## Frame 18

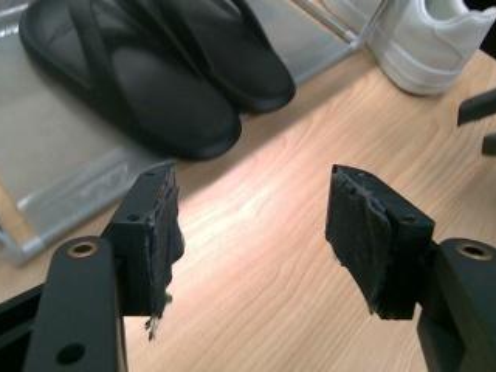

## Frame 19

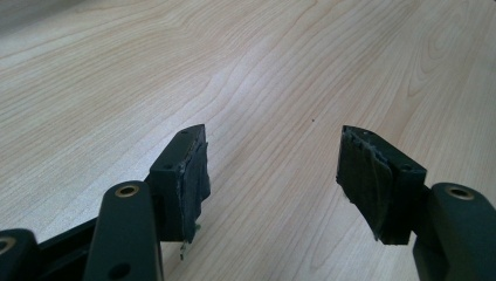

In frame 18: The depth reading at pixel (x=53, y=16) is 34.1 centimeters.
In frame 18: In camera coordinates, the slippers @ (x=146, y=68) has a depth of 31.2 centimeters.
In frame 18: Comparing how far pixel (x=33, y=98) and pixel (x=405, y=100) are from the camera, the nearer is pixel (x=33, y=98).
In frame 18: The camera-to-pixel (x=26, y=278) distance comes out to 23.4 centimeters.
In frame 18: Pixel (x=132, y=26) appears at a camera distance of 33.6 centimeters.
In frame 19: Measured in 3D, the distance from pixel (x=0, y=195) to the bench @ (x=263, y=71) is 17.2 centimeters.
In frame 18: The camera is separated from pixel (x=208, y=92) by 31.6 centimeters.
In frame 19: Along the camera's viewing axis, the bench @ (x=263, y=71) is 19.8 centimeters out.
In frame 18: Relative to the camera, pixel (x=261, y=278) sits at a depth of 27.9 centimeters.
